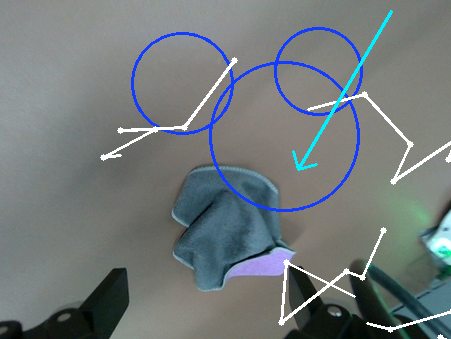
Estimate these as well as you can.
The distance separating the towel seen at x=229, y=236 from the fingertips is 8.5 inches.
